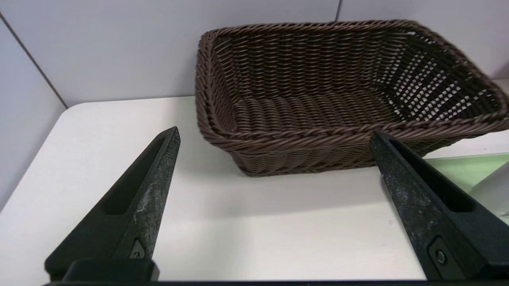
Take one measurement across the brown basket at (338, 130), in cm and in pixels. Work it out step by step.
Real size ~ 29.5 cm
Opposite edges: (196, 105), (494, 82)
Apparent size = sqrt((494 - 196)**2 + (105 - 82)**2) = 299 px
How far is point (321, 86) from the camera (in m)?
0.38
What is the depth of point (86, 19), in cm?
30.5
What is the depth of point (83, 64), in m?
0.35
